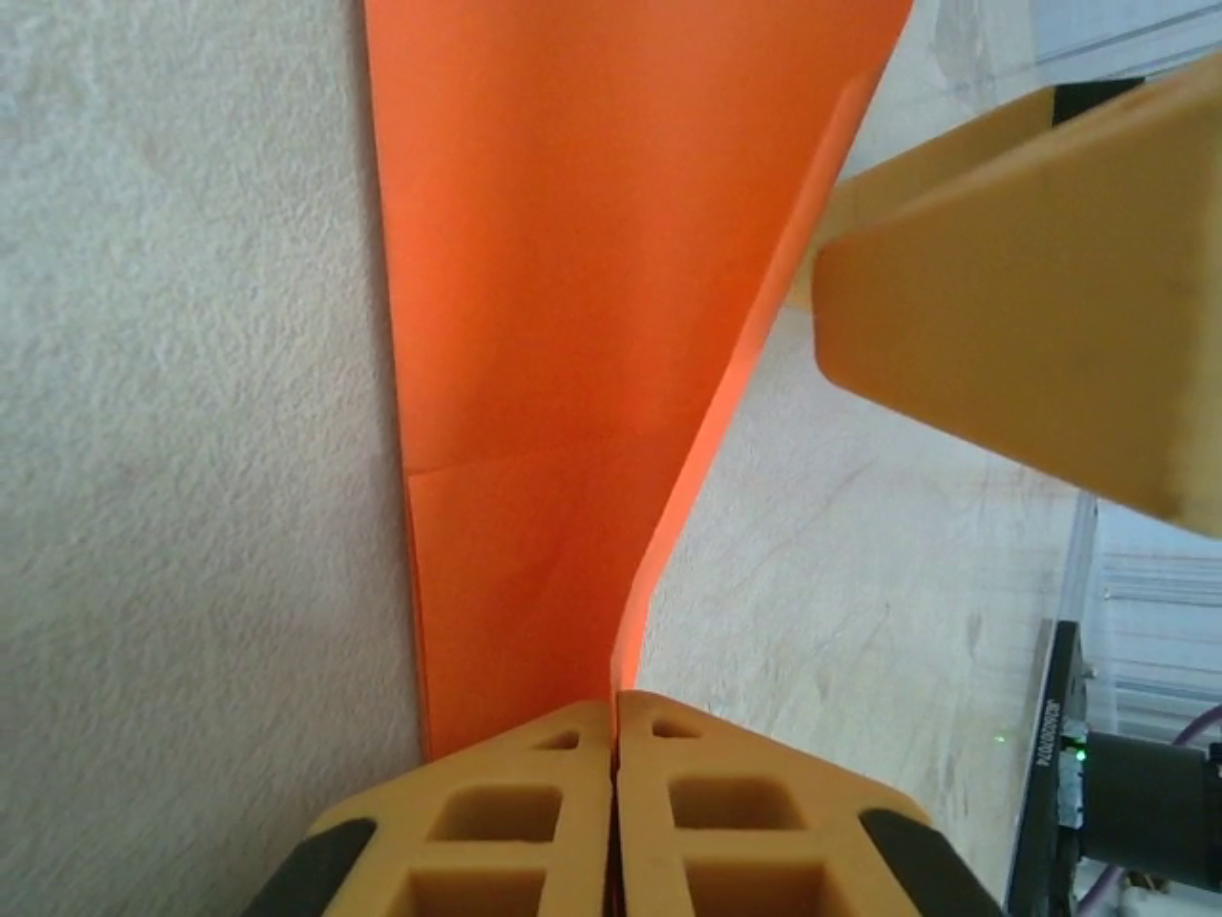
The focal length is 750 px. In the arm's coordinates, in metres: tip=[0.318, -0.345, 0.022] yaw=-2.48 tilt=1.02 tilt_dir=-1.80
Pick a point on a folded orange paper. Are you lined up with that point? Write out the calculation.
Folded orange paper: at (573, 285)
Going straight down, the gripper lands at: (551, 713)
Error right in the picture ≈ -0.008 m, after correcting for the viewing angle (in raw pixels, the point is right of the landing spot)
Error up in the picture ≈ 0.055 m
Picture right, in the arm's axes = (cos(yaw), sin(yaw)) = (cos(-2.48), sin(-2.48)) = (-0.789, -0.614)
Picture up, in the arm's axes = (-sin(yaw), cos(yaw)) = (0.614, -0.789)
Move = error right × picture right + error up × picture up = -0.008 × (-0.789, -0.614) + 0.055 × (0.614, -0.789) = (0.040, -0.038) m
Goal = tip + move = (0.318, -0.345) + (0.040, -0.038) = (0.358, -0.383) m
Distance to move = √(0.040² + (-0.038)²) = 0.055 m
Lined up (within 0.02 m)? 0.055 ≥ 0.02, so no
